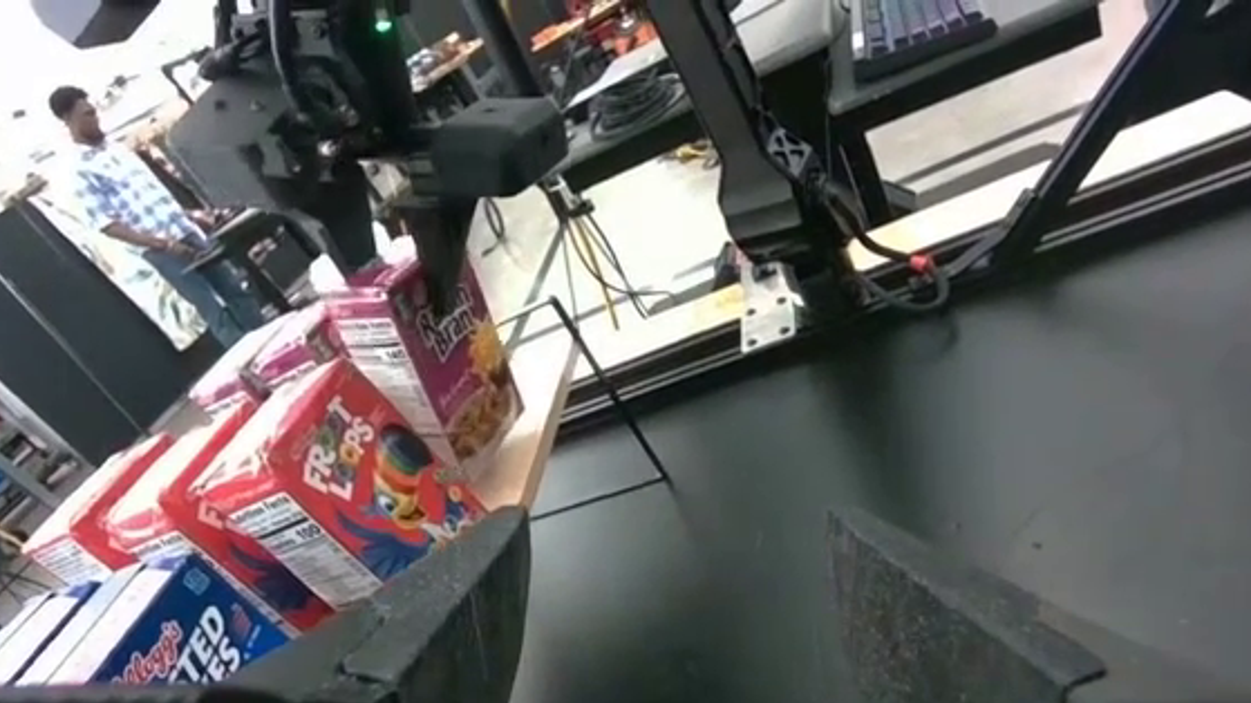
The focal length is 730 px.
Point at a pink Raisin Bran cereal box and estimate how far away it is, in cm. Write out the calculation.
Position in the image: (430, 357)
Edges: (387, 264), (486, 463)
Size in the image = √((486 - 387)² + (463 - 264)²) = 222 px
Physical size ≈ 11.8 cm
Distance = focal length · physical size / size in the image = 730 · 11.8 / 222 = 38.8 cm
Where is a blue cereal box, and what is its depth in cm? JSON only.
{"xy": [182, 630], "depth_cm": 22.0}
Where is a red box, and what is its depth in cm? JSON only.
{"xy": [72, 547], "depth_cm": 32.7}
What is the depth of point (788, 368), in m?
0.61
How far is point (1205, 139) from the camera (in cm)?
53.8
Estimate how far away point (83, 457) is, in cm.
434.6
